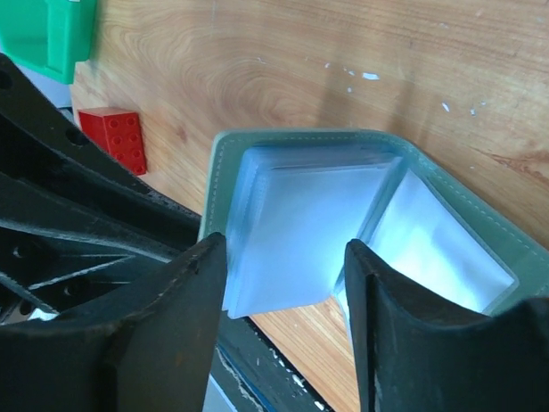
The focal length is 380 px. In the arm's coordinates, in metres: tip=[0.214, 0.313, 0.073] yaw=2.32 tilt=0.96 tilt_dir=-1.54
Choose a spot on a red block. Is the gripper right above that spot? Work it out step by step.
Red block: pixel (115, 138)
Spot straight below the gripper: (312, 231)
Error right in the picture ≈ -0.287 m
Error up in the picture ≈ 0.005 m
Picture right, in the arm's axes = (cos(yaw), sin(yaw)) = (cos(2.32), sin(2.32)) = (-0.681, 0.732)
Picture up, in the arm's axes = (-sin(yaw), cos(yaw)) = (-0.732, -0.681)
Move = error right × picture right + error up × picture up = -0.287 × (-0.681, 0.732) + 0.005 × (-0.732, -0.681) = (0.192, -0.213) m
New position = tip + move = (0.214, 0.313) + (0.192, -0.213) = (0.406, 0.100) m
Length of the move = √(0.192² + (-0.213)²) = 0.287 m
Lined up (within 0.02 m)? 0.287 ≥ 0.02, so no
